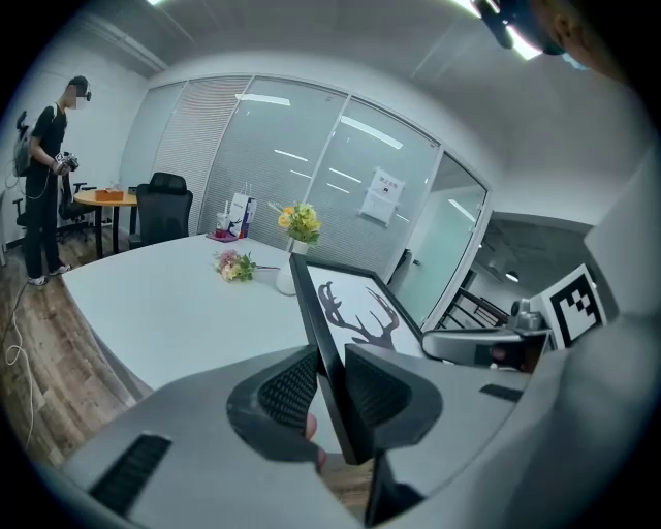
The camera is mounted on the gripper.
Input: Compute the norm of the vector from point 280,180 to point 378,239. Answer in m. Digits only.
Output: 1.12
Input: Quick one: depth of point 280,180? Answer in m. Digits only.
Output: 1.34
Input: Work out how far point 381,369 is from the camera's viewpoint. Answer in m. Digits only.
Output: 0.07
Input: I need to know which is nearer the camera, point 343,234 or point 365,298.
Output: point 365,298
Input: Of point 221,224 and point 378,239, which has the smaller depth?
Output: point 221,224
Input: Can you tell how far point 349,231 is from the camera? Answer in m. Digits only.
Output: 1.49
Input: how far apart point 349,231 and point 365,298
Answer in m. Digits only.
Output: 1.38
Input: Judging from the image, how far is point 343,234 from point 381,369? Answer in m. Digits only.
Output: 1.47
